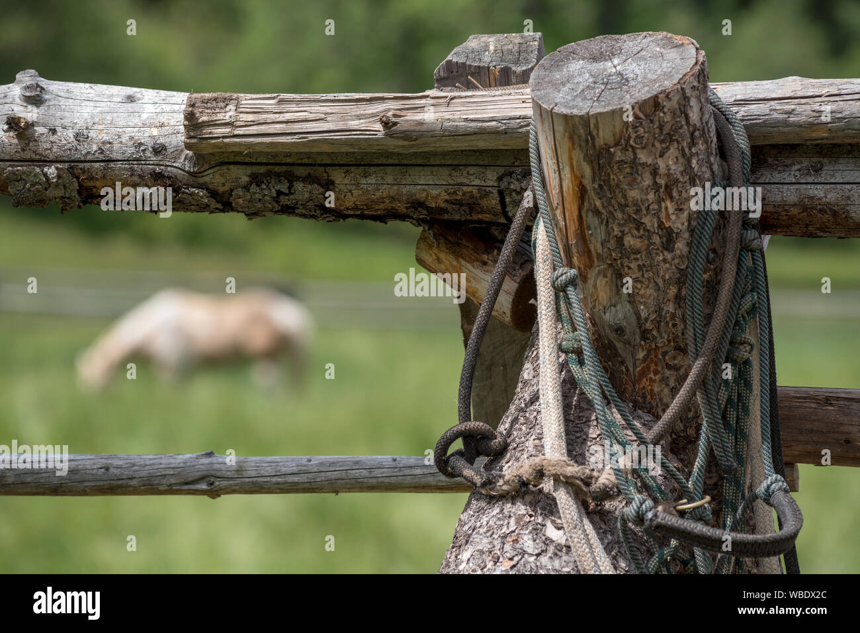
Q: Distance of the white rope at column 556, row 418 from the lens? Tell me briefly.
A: Approximately 4.3ft.
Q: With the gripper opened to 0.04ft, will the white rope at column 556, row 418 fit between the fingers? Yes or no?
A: no
